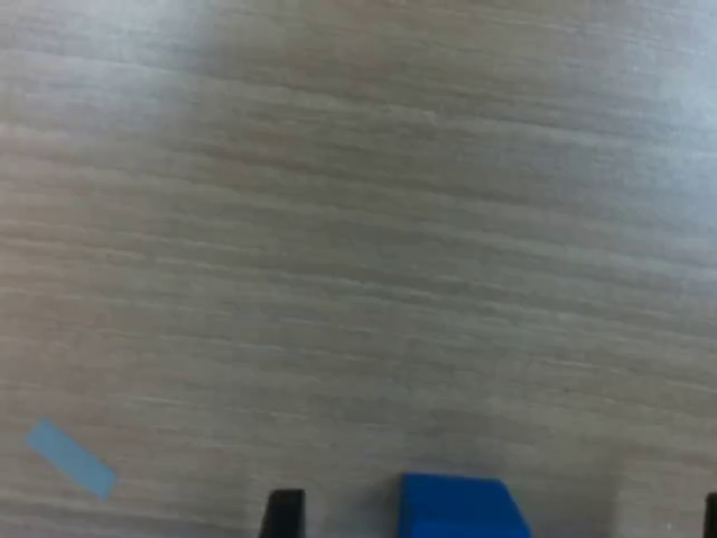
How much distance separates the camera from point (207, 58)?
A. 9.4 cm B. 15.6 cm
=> B
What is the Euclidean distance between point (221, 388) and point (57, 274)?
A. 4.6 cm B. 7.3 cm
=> A
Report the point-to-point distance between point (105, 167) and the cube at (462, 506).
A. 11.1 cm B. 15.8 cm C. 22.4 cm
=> A
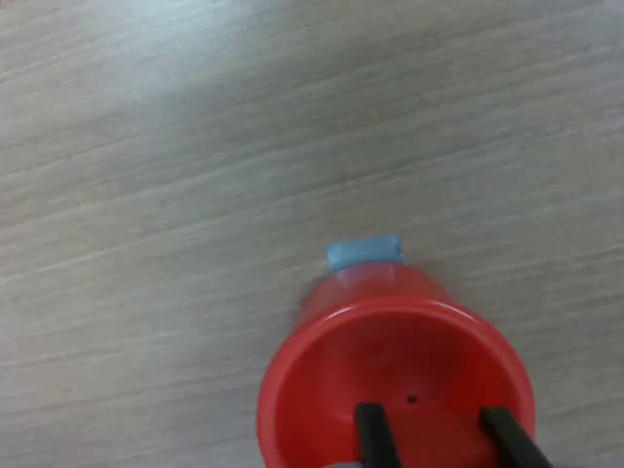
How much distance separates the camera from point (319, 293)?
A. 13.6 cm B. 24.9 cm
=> B
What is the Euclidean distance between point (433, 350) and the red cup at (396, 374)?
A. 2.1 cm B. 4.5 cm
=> A
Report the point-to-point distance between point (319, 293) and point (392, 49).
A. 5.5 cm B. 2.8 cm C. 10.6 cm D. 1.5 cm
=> C
